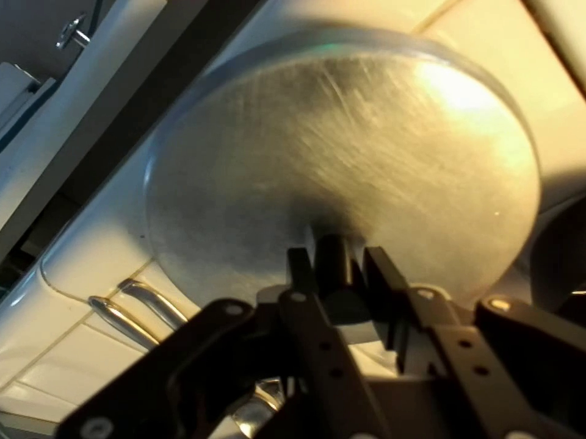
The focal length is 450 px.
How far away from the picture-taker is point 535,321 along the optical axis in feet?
0.384

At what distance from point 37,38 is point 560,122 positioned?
118.2 centimetres

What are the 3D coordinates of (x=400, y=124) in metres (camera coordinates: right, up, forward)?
(0.033, 0.030, 0.143)

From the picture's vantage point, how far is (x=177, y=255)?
0.607 ft

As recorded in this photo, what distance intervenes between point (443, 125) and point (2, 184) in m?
0.270

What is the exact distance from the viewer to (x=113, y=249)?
0.764 ft

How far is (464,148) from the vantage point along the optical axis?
151 mm

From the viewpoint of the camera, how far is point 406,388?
9.5 centimetres

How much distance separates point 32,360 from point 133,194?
0.622ft

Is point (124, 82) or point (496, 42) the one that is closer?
point (496, 42)

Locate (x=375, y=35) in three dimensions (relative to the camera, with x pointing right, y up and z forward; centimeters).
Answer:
(2.4, 5.6, 13.7)

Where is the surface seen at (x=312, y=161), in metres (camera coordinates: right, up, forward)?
(0.006, 0.019, 0.151)

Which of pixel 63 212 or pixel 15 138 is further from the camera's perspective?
pixel 15 138

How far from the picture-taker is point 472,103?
14.1cm

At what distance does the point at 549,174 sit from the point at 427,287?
107 mm

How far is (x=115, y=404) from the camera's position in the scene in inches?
3.33

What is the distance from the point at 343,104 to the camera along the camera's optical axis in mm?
138

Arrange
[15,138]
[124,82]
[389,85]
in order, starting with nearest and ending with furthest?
[389,85], [124,82], [15,138]

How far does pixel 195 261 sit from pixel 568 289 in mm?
153

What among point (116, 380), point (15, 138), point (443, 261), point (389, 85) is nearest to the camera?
point (116, 380)

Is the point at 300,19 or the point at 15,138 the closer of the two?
the point at 300,19

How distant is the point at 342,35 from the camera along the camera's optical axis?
136mm

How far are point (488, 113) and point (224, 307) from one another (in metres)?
0.100
